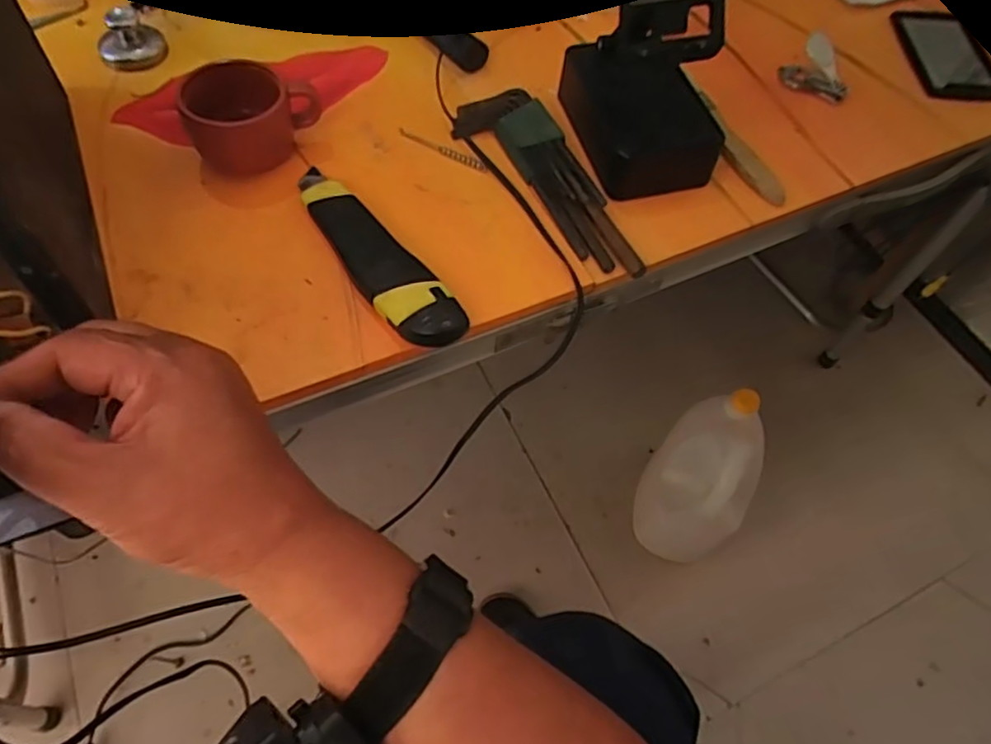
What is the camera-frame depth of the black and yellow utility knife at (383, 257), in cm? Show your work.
Edge pixels: (299, 183), (456, 341)
Physical span parallel to the image plane ≈ 13.5 cm
Span in pixels = √((456 − 299)² + (341 − 183)²) = 223 px
Focal length ≈ 650 px
Depth = focal length × physical span / span in pixels = 650 × 13.5 / 223 = 39.3 cm
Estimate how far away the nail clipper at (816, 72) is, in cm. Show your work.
Edge pixels: (819, 32), (819, 97)
Physical span parallel to the image plane ≈ 5.0 cm
Span in pixels = 97 − 32 = 65 px
Depth = focal length × physical span / span in pixels = 650 × 5.0 / 65 = 50.0 cm
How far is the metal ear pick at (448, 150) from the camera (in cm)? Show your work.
Edge pixels: (399, 132), (485, 167)
Physical span parallel to the image plane ≈ 6.5 cm
Span in pixels = √((485 − 399)² + (167 − 132)²) = 93 px
Depth = focal length × physical span / span in pixels = 650 × 6.5 / 93 = 45.4 cm
